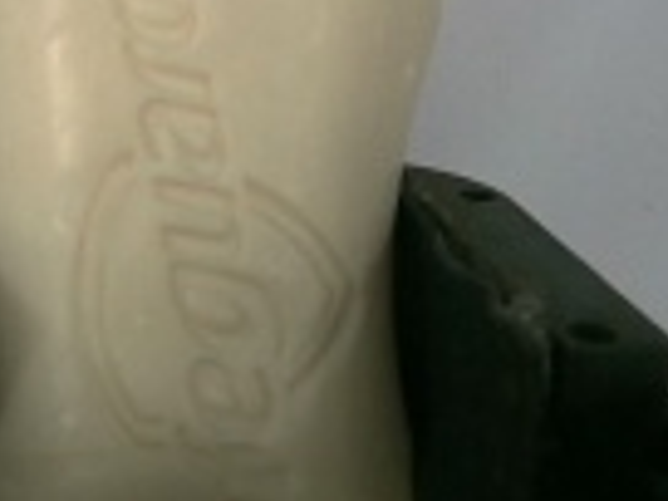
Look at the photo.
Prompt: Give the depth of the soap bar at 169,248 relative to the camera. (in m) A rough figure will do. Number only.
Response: 0.08

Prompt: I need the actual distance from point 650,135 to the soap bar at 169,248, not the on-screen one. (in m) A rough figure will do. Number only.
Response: 0.15

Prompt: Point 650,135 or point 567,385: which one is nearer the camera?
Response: point 567,385

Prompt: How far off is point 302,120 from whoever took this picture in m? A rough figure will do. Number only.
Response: 0.09

